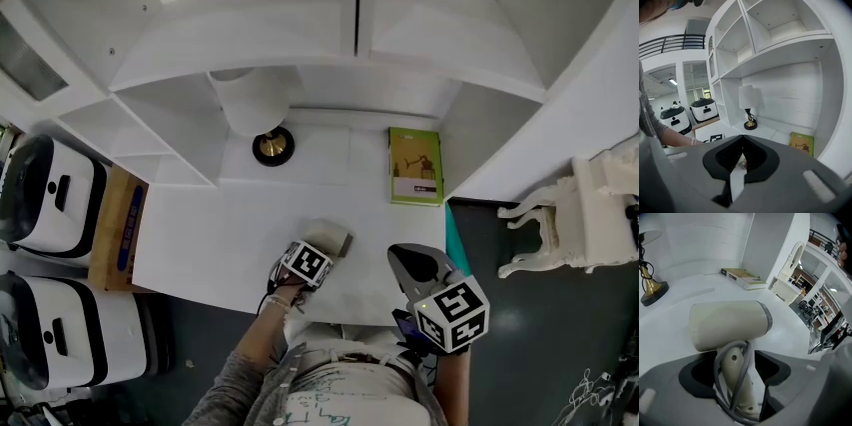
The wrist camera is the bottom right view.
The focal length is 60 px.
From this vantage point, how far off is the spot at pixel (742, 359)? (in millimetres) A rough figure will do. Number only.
65
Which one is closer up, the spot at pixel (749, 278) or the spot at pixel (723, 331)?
spot at pixel (723, 331)
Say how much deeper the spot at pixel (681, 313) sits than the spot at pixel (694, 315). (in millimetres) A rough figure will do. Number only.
58
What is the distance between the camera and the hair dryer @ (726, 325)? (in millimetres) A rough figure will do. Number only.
63
